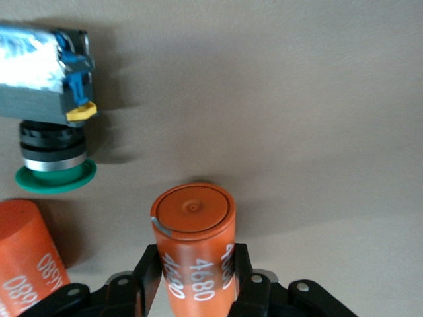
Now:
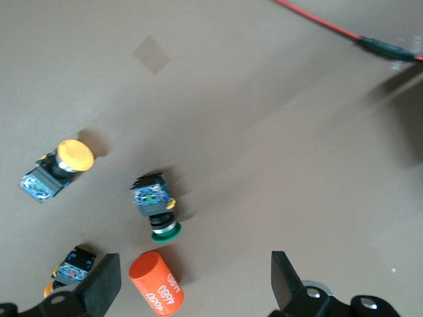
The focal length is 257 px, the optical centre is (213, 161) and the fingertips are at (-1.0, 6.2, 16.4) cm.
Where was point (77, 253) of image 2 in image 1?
out of view
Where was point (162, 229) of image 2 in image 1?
[47, 163]
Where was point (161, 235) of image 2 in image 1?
[41, 176]
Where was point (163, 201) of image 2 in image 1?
[60, 92]
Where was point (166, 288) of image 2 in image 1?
[27, 281]
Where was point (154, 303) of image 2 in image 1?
out of view
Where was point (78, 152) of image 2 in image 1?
out of view
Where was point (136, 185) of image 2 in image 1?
out of view
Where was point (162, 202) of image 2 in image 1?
[57, 95]
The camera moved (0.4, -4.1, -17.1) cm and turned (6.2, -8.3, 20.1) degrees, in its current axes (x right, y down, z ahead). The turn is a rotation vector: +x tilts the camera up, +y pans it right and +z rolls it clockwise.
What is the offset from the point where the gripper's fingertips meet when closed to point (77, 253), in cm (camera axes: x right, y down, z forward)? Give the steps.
In image 1: out of view, so can't triangulate
Depth by eye: about 34.3 cm
Right of the camera: about -18.4 cm
Down from the camera: about 12.5 cm
Offset = (right, down, depth) - fingertips = (-18.4, 12.5, 34.3) - (-1.0, 6.2, 16.4) = (-17.4, 6.3, 17.9) cm
Is that point where the fingertips would close? no
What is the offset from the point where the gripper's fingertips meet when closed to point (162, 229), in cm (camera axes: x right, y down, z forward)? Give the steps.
In image 1: (47, 163)
Lens distortion: small
Without the rotation = (47, 163) rotated by (-6.2, 8.3, -20.1) degrees = (107, 237)
Parallax in x = 107 - 162 = -55 px
Pixels from centre = 107 - 213 = -106 px
Depth = (focal length * move right - pixels from centre * move ahead) / parallax = (257 * 0.4 - (-106) * (-17.1)) / (-55) = (102.8 - 1812.6) / (-55) = -1709.8 / (-55) = 31.1 cm
Right of the camera = (x - centre x) * depth / focal length = (162 - 213) * 31.1 / 257 = -6.2 cm
Down from the camera = (y - centre y) * depth / focal length = (229 - 161) * 31.1 / 257 = 8.2 cm
Offset = (right, down, depth) - fingertips = (-6.2, 8.2, 31.1) - (-1.0, 6.2, 16.4) = (-5.2, 2.0, 14.7) cm
Is that point where the fingertips would close? no
